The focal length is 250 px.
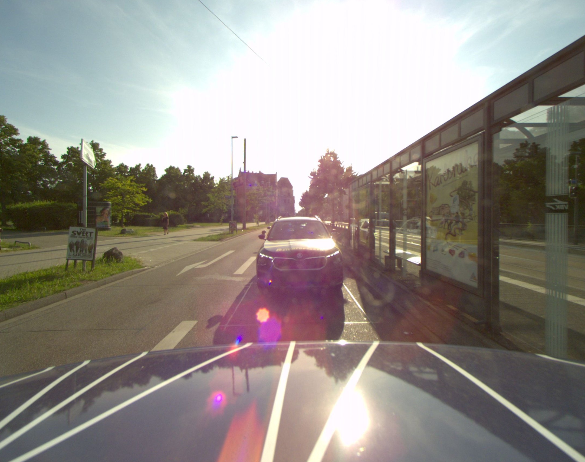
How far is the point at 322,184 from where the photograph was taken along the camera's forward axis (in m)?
16.6

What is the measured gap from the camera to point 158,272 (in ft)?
26.2

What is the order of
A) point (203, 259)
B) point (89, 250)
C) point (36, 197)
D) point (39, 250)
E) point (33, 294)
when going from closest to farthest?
point (33, 294) < point (89, 250) < point (203, 259) < point (39, 250) < point (36, 197)

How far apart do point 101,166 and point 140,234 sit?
27.2 m

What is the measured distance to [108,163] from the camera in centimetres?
3954

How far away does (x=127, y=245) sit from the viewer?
43.2ft

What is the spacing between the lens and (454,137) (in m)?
3.15

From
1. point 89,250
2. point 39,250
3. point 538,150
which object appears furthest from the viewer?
point 39,250

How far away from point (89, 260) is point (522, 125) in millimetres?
8762

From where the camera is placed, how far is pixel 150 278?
7154 mm

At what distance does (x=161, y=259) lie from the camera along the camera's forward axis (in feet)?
32.3

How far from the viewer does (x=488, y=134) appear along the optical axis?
252 cm

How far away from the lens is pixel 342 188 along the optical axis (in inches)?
663

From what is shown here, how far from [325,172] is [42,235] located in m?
22.3

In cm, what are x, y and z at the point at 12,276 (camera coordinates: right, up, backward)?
(-745, -119, -666)

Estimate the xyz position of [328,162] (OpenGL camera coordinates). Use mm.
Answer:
(2448, 4654, -16361)

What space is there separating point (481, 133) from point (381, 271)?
448cm

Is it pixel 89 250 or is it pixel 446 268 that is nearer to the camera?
pixel 446 268

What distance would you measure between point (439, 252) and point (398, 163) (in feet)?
7.04

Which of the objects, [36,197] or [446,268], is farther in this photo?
[36,197]

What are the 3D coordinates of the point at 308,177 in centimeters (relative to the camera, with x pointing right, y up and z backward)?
(108, 362, -1643)

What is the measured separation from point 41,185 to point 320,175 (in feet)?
134

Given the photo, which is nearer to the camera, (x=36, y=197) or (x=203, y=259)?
(x=203, y=259)
